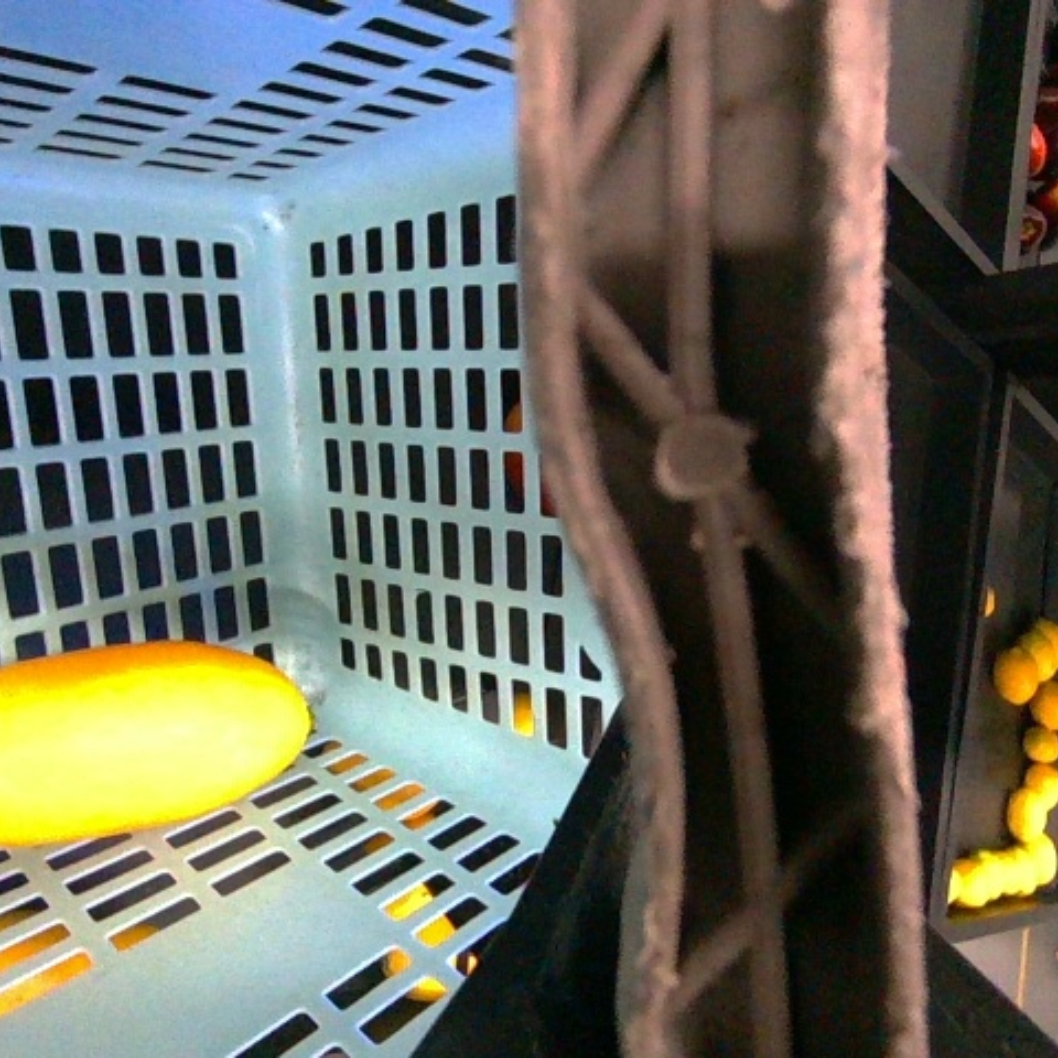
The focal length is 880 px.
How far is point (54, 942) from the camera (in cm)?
24.1
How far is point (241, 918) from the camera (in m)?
0.253
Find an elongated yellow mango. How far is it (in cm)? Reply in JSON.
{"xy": [109, 739], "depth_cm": 24.9}
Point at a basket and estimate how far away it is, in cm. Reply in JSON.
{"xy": [208, 380], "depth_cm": 31.2}
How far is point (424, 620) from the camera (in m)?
0.323
